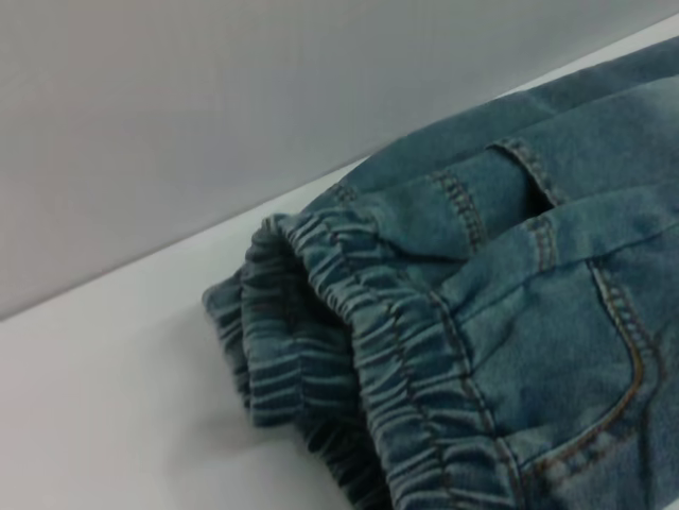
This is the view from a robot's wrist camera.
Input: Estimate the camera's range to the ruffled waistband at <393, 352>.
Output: 244 mm
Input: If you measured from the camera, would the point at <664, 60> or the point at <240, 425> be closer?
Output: The point at <240, 425>
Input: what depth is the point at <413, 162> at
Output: 331 mm
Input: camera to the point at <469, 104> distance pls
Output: 374 mm
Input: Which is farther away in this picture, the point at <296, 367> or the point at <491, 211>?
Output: The point at <491, 211>
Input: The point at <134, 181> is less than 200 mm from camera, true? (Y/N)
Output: N
